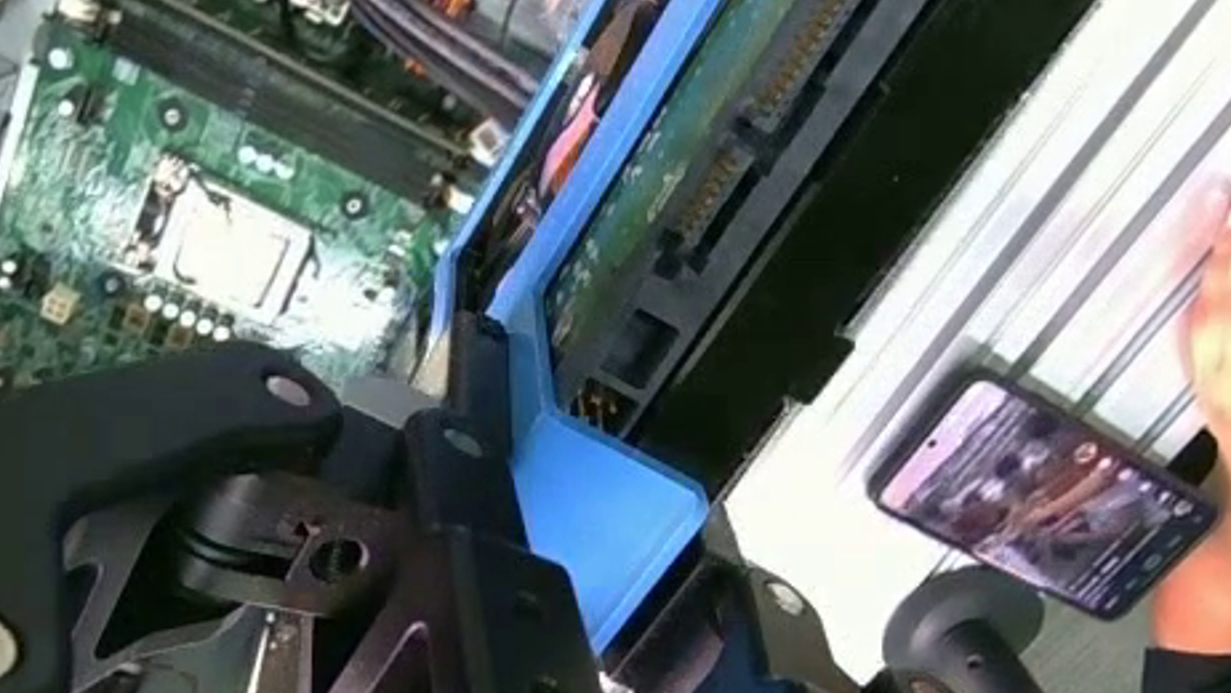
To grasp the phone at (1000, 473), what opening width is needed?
Around 3 inches, I'd say.
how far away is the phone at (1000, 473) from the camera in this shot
The camera is 19 inches from the phone at (1000, 473).
